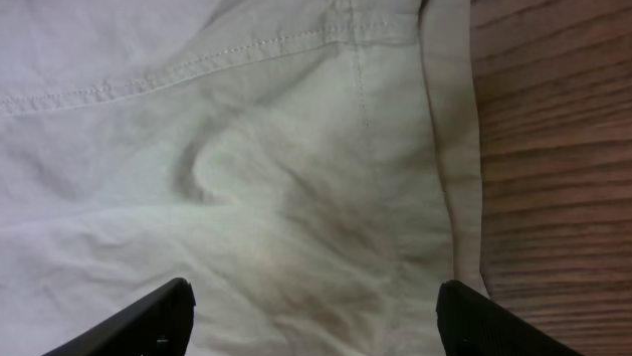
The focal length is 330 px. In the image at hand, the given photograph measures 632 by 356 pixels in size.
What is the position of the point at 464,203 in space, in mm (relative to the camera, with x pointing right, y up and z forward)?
(72, -12, 158)

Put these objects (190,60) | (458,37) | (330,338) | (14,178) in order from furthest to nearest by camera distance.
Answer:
(14,178), (330,338), (190,60), (458,37)

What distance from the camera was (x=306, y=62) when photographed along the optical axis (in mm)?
158

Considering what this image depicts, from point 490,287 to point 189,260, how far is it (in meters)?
0.179

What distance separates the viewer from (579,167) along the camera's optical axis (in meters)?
0.142

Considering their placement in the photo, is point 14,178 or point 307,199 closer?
point 307,199

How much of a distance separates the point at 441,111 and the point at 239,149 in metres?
0.105

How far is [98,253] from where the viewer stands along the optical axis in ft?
0.770

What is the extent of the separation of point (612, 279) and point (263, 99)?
187 mm

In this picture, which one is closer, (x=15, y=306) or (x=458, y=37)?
(x=458, y=37)

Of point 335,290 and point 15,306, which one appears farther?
point 15,306

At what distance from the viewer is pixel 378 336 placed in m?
0.190

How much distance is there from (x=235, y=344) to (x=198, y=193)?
111 millimetres

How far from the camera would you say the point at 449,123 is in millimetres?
150

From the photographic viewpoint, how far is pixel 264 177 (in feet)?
0.589

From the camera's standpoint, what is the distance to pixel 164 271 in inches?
8.79

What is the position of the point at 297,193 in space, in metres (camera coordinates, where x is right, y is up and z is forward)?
(-0.010, -0.008, 0.177)

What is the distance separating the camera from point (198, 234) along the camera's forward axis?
20.4cm

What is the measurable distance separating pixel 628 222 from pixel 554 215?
0.028 metres

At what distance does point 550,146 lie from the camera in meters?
0.142

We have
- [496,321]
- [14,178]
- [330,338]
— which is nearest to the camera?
[496,321]

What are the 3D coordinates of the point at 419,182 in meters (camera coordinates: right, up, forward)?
(0.051, -0.002, 0.161)

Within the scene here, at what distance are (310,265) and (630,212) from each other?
5.95 inches
